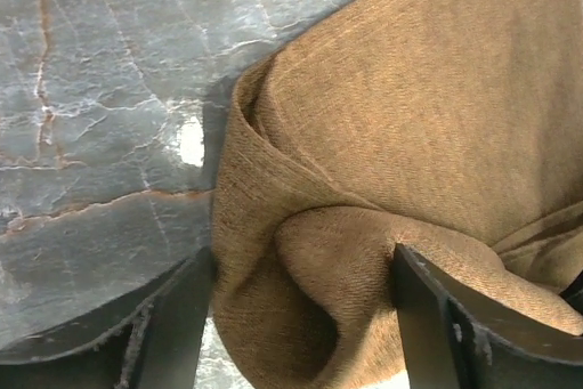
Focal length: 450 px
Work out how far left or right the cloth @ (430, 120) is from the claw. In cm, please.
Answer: Something like 5.6 centimeters to the right.
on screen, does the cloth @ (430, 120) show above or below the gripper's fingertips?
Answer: The cloth @ (430, 120) appears above the gripper's fingertips in the picture.
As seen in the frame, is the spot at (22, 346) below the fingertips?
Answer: Yes.
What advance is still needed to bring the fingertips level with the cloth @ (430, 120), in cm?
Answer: About 7.1 centimeters.
